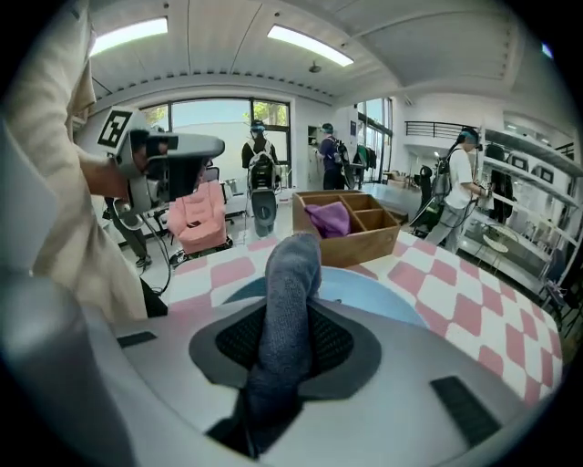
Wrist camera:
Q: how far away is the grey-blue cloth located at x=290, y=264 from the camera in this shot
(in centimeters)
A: 9.2
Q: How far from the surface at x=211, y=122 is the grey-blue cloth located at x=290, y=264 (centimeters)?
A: 346.4
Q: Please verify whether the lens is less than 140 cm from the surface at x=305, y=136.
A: no
